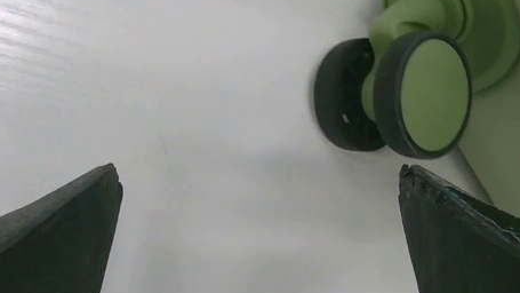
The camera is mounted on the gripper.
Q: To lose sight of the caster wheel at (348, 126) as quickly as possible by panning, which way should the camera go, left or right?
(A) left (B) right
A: A
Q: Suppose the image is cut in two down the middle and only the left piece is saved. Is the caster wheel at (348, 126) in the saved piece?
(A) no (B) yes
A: A
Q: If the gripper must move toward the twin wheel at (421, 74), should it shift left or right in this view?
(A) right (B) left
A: A
